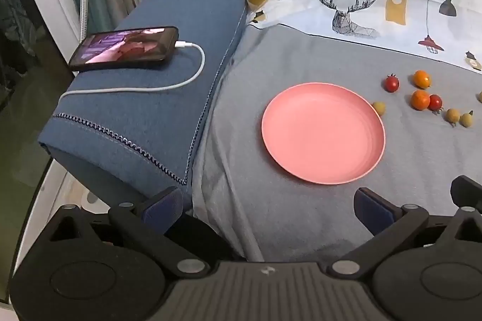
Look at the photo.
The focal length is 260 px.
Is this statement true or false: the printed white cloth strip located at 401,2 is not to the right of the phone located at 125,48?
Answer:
false
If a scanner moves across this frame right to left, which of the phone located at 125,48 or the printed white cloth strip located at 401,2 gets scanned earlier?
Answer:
the printed white cloth strip
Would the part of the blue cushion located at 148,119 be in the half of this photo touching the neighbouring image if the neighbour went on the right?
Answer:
no
